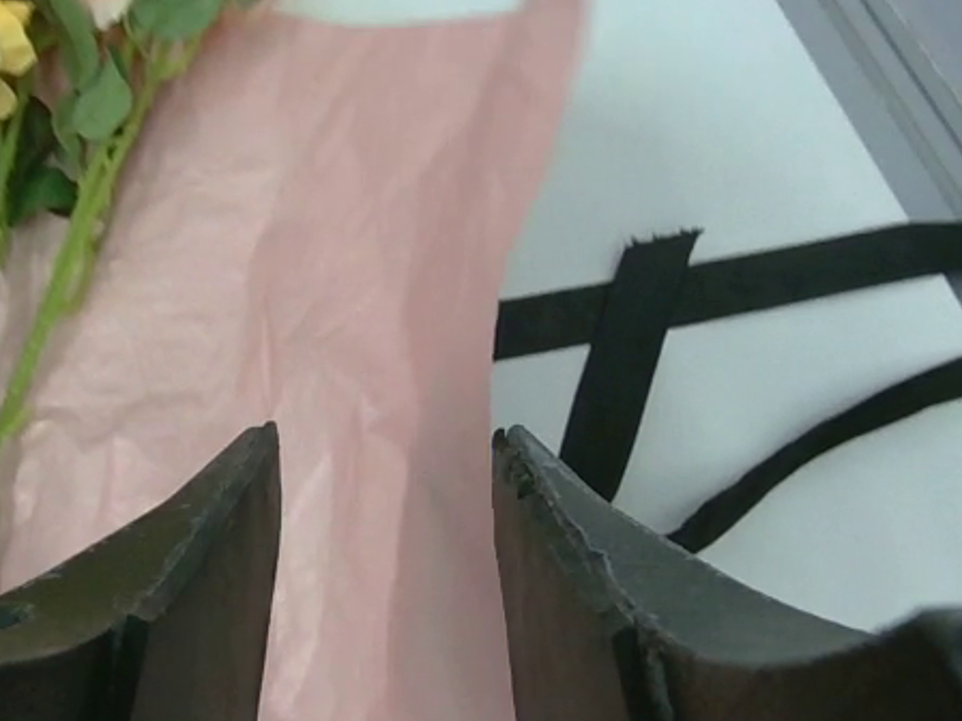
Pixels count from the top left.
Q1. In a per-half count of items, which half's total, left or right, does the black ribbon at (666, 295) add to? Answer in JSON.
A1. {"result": "right"}

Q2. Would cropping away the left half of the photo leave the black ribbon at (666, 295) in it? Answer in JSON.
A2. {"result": "yes"}

